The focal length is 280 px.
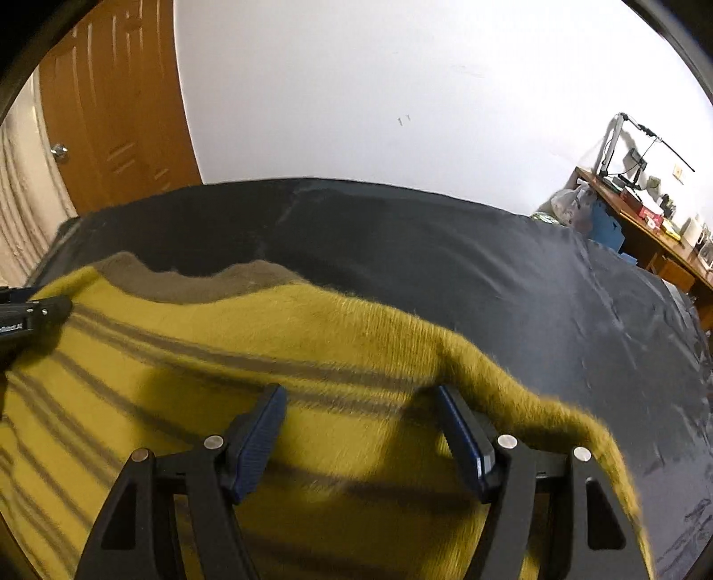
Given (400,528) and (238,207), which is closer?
(400,528)

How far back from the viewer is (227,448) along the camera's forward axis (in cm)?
7.1

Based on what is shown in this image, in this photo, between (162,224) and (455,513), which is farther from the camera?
(162,224)

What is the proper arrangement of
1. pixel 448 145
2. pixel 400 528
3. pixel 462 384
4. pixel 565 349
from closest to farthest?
pixel 400 528
pixel 462 384
pixel 565 349
pixel 448 145

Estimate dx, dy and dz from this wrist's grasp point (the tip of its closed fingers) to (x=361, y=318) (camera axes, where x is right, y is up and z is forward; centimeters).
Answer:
(-0.1, 3.4, 1.2)

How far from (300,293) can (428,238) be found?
0.118m

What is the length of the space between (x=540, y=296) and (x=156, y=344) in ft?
0.894

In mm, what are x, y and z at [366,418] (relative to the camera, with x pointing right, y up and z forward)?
(2, -47, 118)

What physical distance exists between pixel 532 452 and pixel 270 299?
0.491 ft

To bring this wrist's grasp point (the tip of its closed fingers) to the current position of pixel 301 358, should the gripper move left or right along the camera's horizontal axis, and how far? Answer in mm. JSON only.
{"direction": "left", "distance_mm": 31}

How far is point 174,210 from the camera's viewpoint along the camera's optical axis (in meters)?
0.260

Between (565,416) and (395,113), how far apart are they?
1326 millimetres

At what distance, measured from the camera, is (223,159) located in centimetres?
125.8

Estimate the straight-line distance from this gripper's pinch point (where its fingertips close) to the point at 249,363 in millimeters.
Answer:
59

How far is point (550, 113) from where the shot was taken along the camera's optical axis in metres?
0.794

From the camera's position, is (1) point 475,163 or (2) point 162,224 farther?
(1) point 475,163

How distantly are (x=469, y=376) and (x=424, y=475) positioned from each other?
0.048m

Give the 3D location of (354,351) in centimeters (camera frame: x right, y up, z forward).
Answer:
(-0.3, -1.8, 13.3)

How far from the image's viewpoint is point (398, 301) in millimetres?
174

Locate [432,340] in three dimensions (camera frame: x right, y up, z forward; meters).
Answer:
(0.034, -0.013, 0.128)

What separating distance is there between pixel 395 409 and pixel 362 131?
1.338m

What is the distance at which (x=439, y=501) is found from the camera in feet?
0.310

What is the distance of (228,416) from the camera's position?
11.6 cm

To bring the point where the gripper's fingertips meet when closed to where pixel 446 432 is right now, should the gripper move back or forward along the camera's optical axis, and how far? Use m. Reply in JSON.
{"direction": "back", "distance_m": 0.031}

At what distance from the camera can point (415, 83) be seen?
2.865 feet

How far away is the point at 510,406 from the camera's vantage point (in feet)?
0.331

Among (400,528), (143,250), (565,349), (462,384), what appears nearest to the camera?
(400,528)
